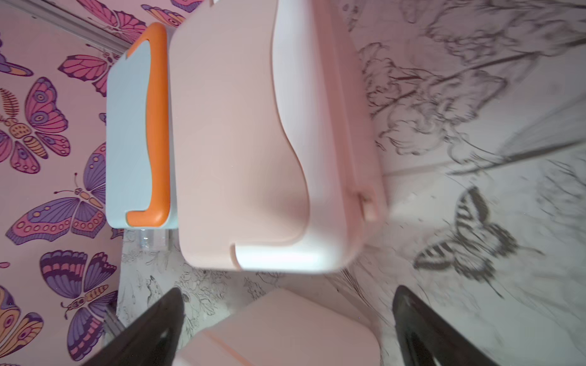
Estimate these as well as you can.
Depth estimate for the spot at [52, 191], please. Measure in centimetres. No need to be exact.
Depth: 52 cm.
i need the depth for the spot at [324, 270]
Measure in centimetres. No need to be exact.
Depth: 12 cm.
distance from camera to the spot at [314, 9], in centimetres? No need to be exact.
About 13 cm from the camera.
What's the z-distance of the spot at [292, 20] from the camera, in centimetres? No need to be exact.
Maybe 13 cm.
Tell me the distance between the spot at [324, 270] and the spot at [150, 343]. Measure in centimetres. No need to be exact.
Around 8 cm, point to point.
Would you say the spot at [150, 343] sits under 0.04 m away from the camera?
no
